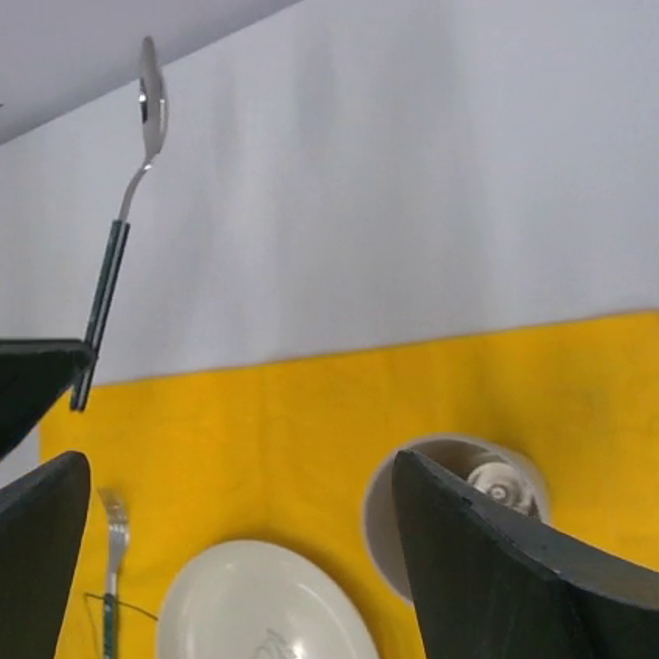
The fingertips would draw even with the plate located at (271,655) after a forward move of 57 millimeters.
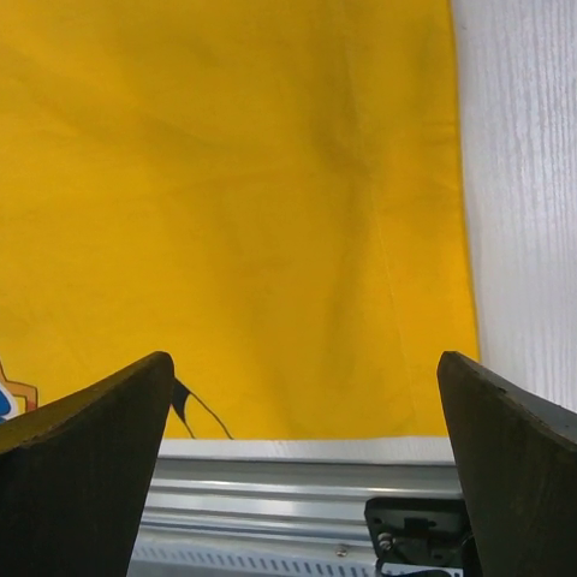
The fingertips would draw even with the metal rail located at (292,499) after a forward move of 35 millimeters.
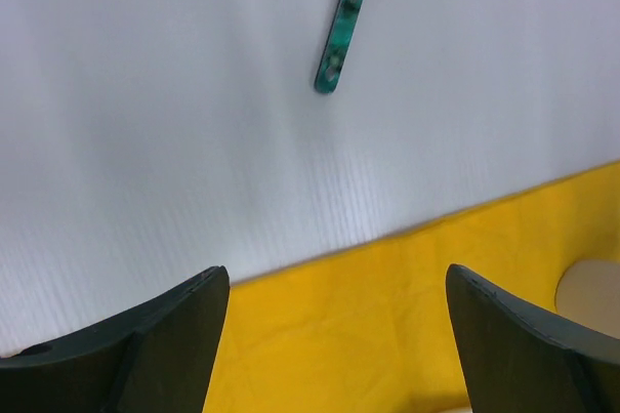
The fingertips would draw even with the spoon handle located at (338,40) after a forward move of 148 millimeters.
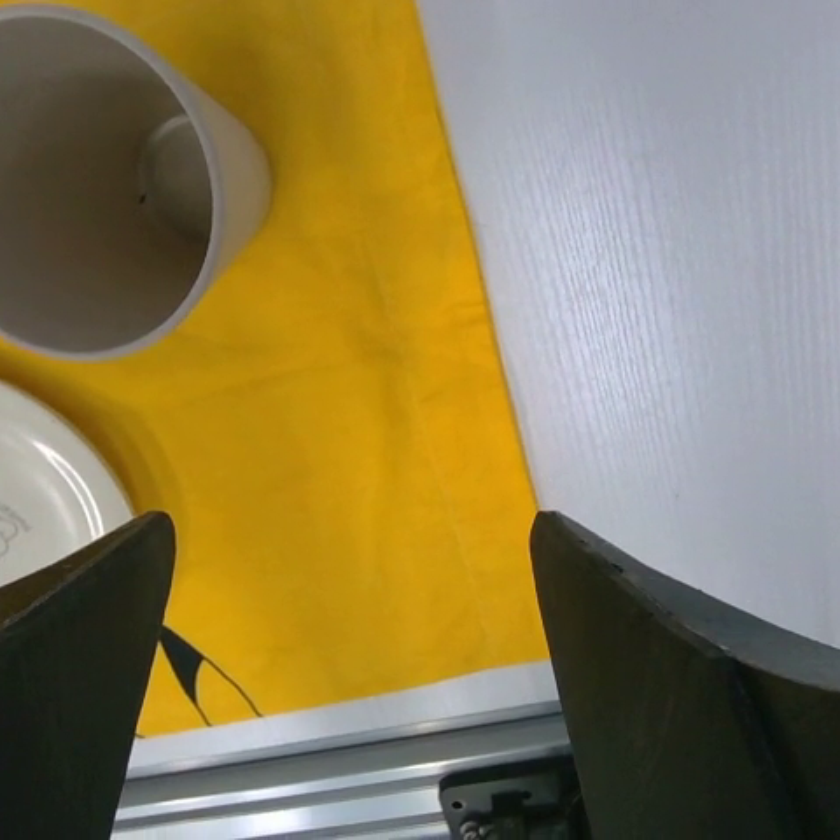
The fingertips would draw even with the cup after a forward move of 144 millimeters.
